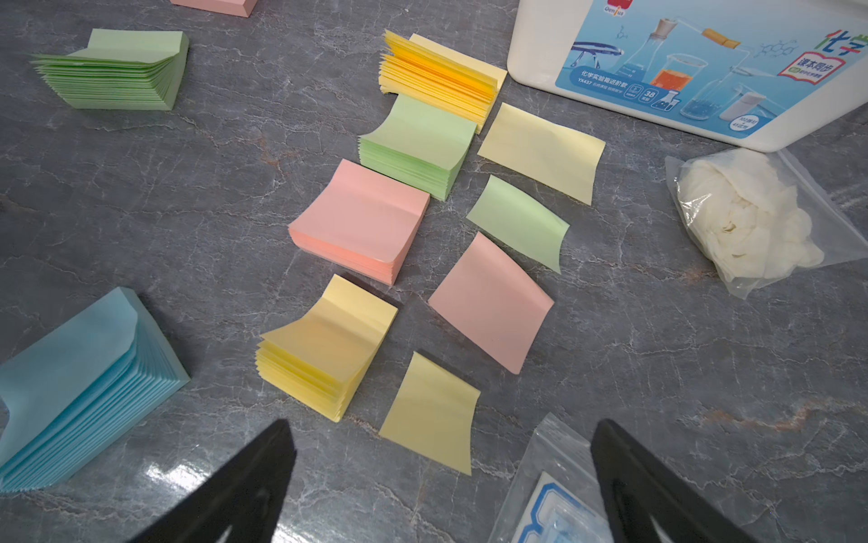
[request] With a gradient filter shading the lower part of the frame, which of the green page @ (507, 213) or the pink page @ (489, 300) receives heavier shading?
[reply] The pink page.
[request] If y counts upward from the bottom of the image, does min(y of the pink page @ (489, 300), y of the green page @ (507, 213)) equal the y of the pink page @ (489, 300)?
[reply] Yes.
